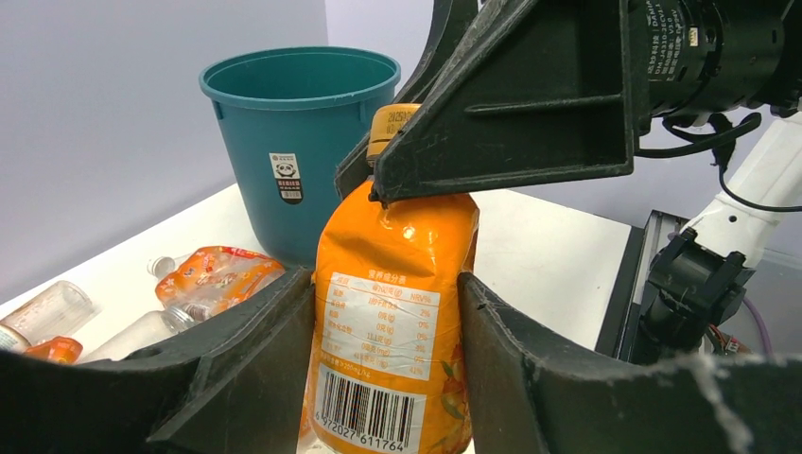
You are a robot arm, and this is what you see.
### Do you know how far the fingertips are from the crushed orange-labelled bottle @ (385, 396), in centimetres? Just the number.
4.3

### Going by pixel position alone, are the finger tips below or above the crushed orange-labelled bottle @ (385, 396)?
above

